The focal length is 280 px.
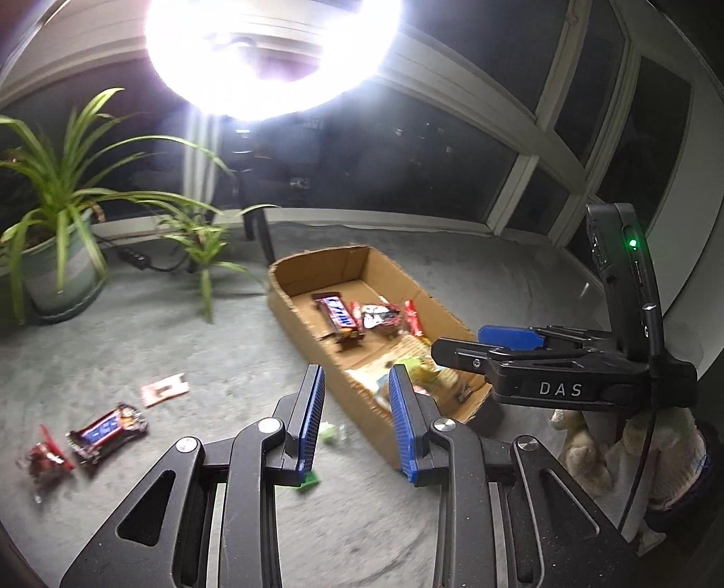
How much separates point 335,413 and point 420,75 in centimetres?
54.9

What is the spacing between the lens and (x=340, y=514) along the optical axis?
18.6cm

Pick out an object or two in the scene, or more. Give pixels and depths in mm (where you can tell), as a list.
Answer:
- red wrapper [43, 458]
- pink packet [163, 388]: 218 mm
- potted plant [59, 253]
- small green wrapper [332, 431]: 248 mm
- chocolate bar [106, 431]

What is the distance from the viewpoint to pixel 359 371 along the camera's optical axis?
0.881 feet

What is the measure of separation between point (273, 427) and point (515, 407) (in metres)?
0.374

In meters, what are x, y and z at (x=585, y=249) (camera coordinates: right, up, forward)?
(1.260, 0.283, 1.132)

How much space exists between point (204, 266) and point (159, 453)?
0.220 meters

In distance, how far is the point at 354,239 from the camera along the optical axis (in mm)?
549

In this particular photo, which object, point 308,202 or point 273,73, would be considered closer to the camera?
point 273,73

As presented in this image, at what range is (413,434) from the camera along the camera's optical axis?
74 mm

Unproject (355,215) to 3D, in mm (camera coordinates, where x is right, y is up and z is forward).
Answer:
(-3, 189, 602)

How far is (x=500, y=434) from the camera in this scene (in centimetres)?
28.9

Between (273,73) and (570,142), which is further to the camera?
(570,142)

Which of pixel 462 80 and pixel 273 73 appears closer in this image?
pixel 273 73

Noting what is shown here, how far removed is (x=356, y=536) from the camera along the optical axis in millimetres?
173

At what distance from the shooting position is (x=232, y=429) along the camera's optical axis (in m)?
0.218

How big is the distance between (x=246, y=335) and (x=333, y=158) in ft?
1.260

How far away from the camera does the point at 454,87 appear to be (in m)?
0.414
